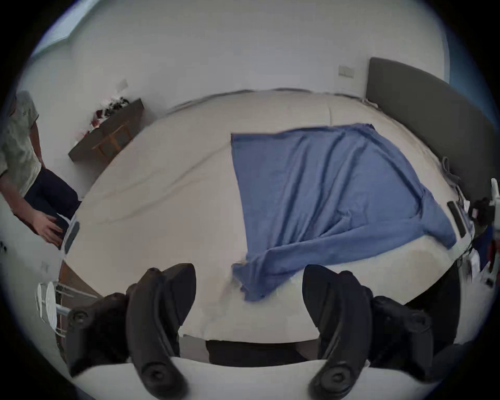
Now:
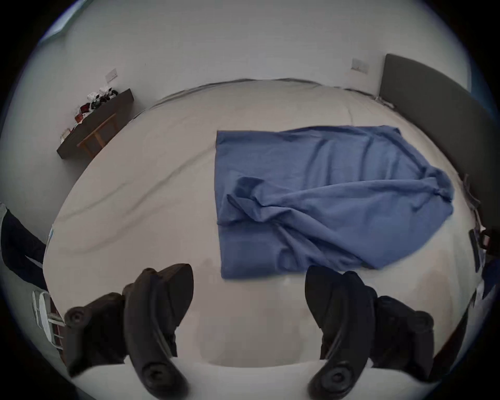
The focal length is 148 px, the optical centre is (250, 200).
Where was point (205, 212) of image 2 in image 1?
[232, 178]
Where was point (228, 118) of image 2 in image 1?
[237, 125]
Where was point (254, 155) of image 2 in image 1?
[258, 148]
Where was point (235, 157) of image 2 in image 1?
[246, 149]
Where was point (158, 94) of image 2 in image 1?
[168, 104]
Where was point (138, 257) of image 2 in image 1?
[187, 207]
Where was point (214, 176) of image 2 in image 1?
[234, 160]
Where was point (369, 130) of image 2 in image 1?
[343, 127]
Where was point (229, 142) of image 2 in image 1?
[241, 141]
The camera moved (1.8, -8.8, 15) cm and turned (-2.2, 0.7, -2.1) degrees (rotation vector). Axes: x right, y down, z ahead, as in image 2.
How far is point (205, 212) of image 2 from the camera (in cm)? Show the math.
In image 1: (232, 178)
Lens distortion: small
With the camera's turn undone = (232, 178) rotated by (2.2, -0.7, 2.1) degrees = (231, 171)
Shift in y = 171 - 212 = -41 px
Pixels from centre = 171 - 200 = -29 px
Depth = (focal length * move down - pixels from centre * move ahead) / shift = (148 * (-8.8) - (-29) * 15) / (-41) = (-1302.4 - (-435)) / (-41) = -867.4 / (-41) = 21.2 cm
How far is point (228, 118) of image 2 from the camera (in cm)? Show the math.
In image 1: (237, 125)
Lens distortion: too large to triangulate
Estimated depth ≈ 40.6 cm
